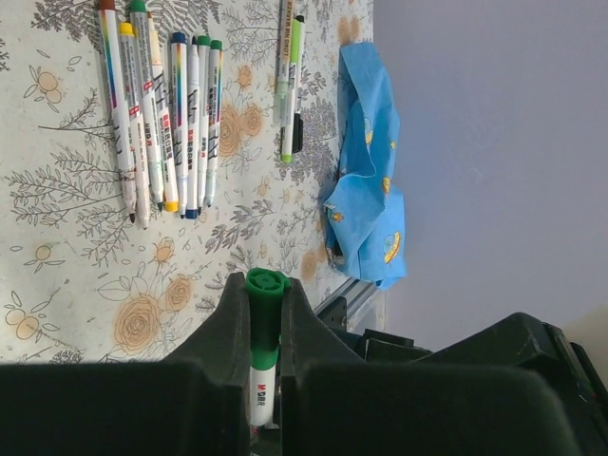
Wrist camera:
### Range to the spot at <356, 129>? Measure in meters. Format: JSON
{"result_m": 0.55}

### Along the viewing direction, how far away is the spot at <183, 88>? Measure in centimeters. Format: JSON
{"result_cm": 29}

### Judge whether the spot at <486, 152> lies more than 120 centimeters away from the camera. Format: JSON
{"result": false}

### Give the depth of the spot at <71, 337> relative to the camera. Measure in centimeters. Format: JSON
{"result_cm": 24}

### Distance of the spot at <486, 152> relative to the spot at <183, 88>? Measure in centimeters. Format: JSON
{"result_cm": 52}

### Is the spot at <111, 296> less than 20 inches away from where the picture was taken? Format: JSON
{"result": true}

